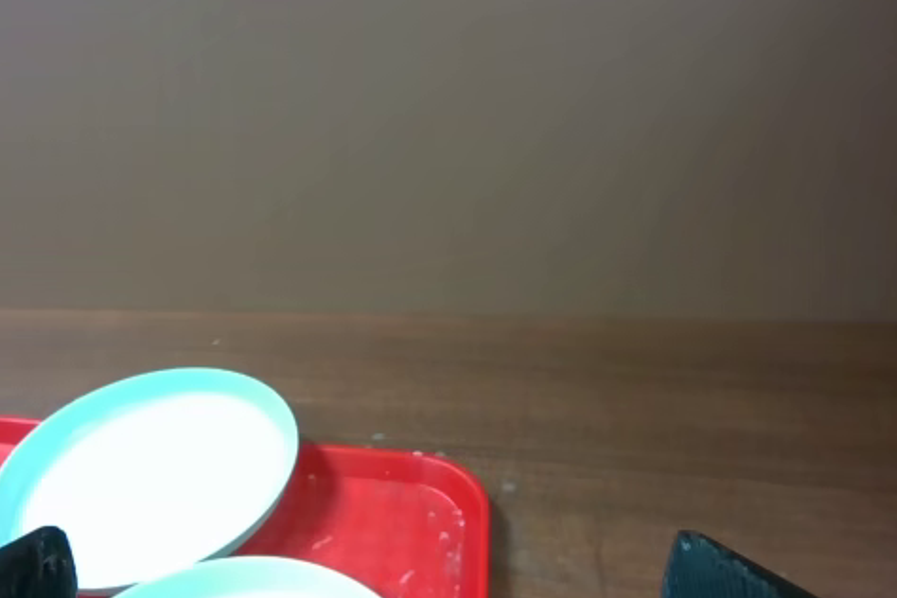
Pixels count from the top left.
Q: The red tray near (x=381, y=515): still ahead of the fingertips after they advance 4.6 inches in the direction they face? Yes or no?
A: yes
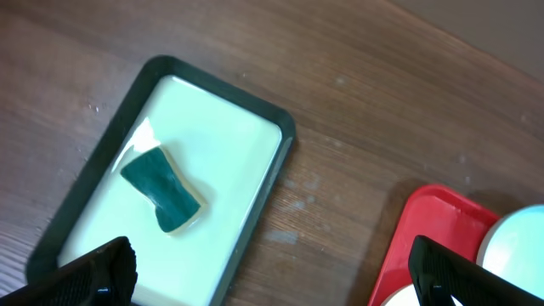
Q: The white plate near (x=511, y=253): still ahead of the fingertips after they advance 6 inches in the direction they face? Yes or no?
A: yes
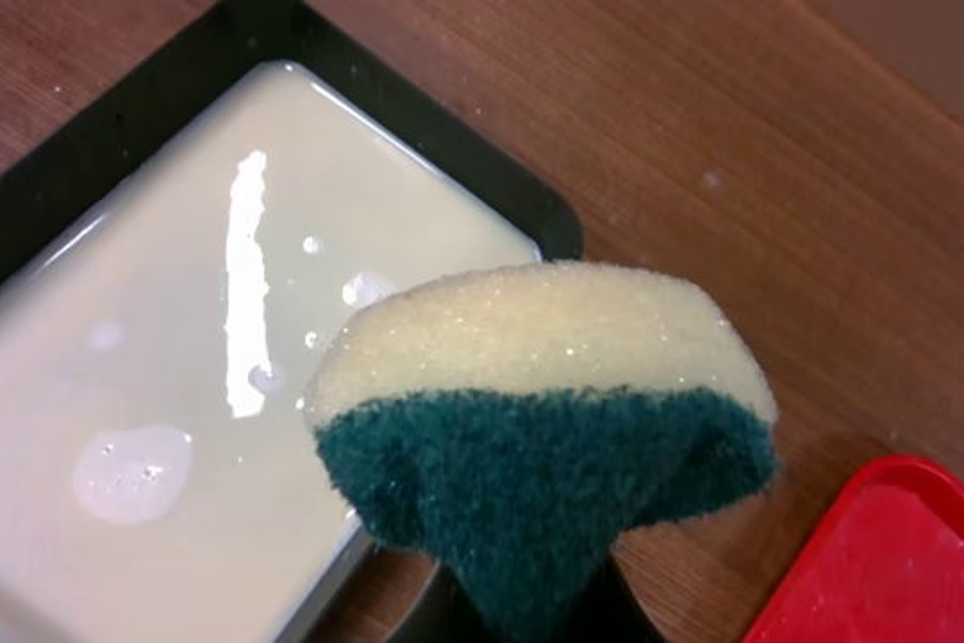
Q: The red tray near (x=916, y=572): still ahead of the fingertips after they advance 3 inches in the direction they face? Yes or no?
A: yes
